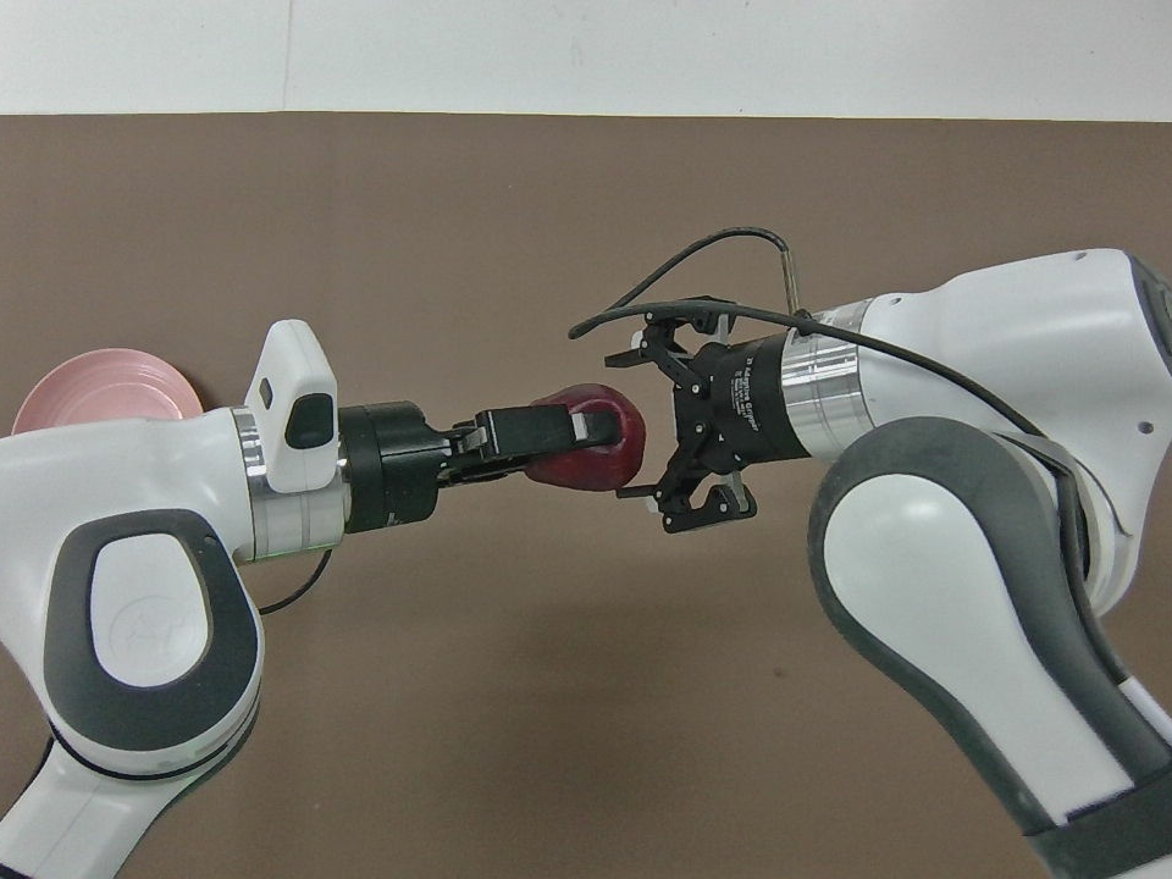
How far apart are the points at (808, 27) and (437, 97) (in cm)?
43.0
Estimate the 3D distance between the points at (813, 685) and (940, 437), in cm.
58.7
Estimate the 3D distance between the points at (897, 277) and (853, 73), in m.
0.24
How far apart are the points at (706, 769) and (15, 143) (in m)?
1.01
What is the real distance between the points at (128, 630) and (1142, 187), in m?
1.03
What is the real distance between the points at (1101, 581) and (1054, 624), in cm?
8.6
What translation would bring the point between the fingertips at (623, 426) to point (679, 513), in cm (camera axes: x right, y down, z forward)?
3.8, 5.8, -5.4
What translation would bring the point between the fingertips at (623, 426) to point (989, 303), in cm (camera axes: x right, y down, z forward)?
17.1, -5.3, -22.1
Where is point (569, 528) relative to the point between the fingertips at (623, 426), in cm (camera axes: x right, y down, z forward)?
-6.0, 10.1, 26.2
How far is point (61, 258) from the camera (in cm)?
89.7
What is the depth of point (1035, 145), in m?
0.93
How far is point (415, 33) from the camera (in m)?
0.94
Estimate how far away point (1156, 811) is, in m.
0.27
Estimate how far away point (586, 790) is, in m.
0.83
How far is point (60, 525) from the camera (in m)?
0.39
